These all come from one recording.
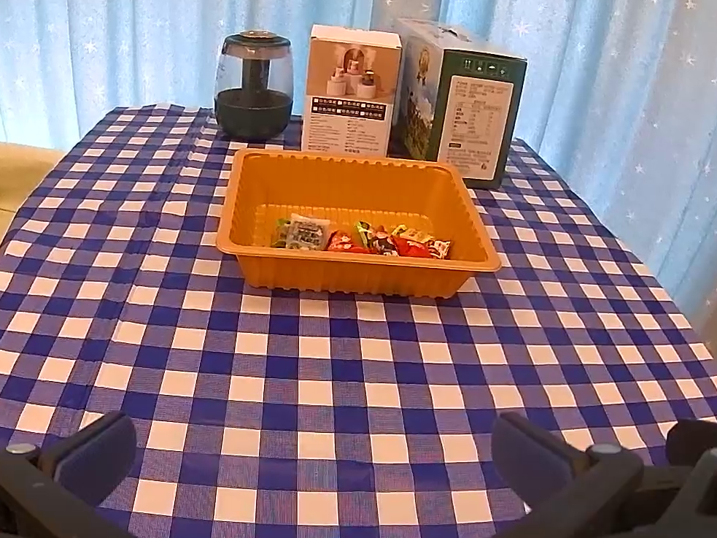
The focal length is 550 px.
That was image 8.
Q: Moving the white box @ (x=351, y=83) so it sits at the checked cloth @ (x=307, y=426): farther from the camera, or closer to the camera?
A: Closer.
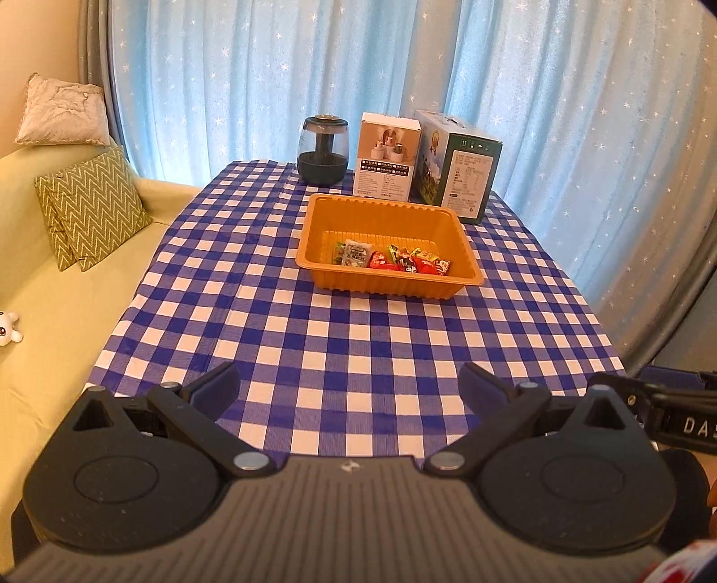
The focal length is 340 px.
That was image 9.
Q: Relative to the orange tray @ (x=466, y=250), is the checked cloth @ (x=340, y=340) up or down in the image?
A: Down.
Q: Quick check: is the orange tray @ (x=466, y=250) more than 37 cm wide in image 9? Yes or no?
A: No.
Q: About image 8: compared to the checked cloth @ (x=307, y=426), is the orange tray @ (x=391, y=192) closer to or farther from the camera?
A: Farther.
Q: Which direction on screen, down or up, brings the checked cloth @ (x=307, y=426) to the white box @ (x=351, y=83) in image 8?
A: Up.
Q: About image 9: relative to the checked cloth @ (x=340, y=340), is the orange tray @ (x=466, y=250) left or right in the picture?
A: Right.
